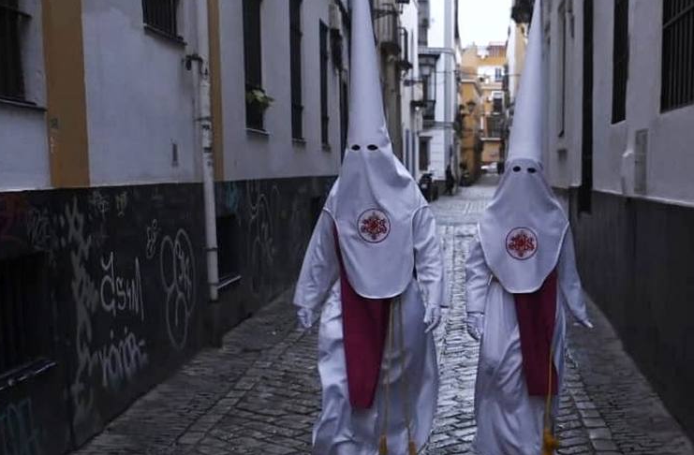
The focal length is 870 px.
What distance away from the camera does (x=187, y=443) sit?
219 inches

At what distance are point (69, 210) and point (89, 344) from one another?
0.87m

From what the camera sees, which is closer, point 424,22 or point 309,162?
point 309,162

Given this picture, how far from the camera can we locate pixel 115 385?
606 cm

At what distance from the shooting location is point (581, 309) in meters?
4.61

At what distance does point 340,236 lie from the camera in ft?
14.5

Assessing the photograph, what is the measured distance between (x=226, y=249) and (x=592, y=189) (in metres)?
4.22

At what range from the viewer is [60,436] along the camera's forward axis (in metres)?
5.24

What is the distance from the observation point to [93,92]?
19.2 ft

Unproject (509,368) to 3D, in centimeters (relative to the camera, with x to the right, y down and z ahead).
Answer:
(86, 74, 454)

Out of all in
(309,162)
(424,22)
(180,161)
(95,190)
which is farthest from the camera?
(424,22)

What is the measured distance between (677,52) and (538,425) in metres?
2.92

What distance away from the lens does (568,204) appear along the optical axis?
12.7m

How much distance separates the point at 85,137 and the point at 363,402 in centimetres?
258

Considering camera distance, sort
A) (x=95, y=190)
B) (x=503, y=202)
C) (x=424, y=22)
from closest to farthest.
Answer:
(x=503, y=202) → (x=95, y=190) → (x=424, y=22)

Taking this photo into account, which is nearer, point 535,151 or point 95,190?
point 535,151

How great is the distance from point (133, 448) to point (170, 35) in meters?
3.55

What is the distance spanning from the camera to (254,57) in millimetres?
10355

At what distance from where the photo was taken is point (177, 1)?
25.5 feet

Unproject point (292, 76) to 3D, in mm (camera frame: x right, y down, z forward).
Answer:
(-765, -2175, 12714)

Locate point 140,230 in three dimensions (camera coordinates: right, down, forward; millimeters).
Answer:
(-1495, 25, 6549)

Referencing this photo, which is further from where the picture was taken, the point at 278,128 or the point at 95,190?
the point at 278,128

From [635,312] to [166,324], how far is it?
3826mm
